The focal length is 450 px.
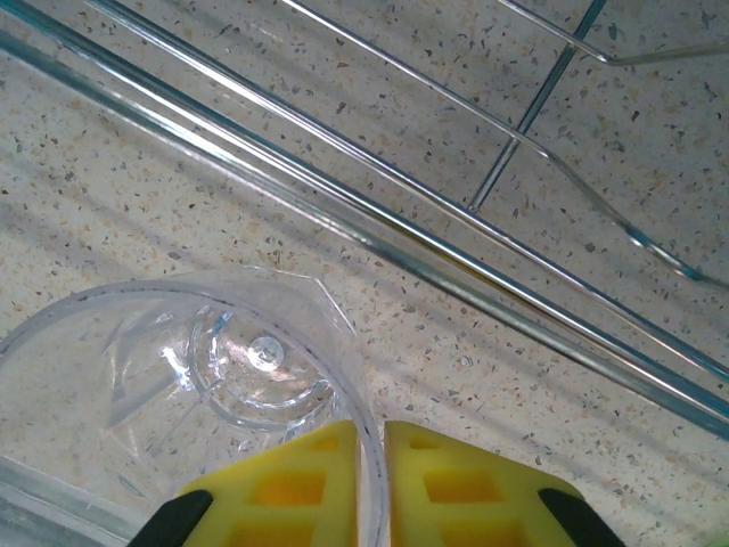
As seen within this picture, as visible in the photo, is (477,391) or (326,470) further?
(477,391)

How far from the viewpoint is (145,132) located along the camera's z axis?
160 mm

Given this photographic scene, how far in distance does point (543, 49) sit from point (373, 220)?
3.29 inches

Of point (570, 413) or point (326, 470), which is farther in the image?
point (570, 413)

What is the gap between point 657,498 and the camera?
0.589 feet

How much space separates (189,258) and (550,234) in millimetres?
134

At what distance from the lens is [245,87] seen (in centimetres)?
15.7

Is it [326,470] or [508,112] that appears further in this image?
[508,112]

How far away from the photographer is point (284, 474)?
71 mm

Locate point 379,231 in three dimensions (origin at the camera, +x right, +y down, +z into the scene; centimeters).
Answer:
(0.5, -1.7, 16.4)

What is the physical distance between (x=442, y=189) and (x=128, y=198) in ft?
0.380

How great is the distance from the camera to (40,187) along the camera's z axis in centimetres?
16.4

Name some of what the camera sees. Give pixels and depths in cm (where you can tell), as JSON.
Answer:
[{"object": "clear cup", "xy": [229, 375]}, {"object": "worktop", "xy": [478, 375], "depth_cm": 17.2}]

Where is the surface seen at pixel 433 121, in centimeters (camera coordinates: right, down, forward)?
(2.4, -5.6, 15.8)

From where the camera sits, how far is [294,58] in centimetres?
15.5

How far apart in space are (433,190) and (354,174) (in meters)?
0.029

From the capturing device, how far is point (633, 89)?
155 mm

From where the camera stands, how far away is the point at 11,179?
16.3 cm
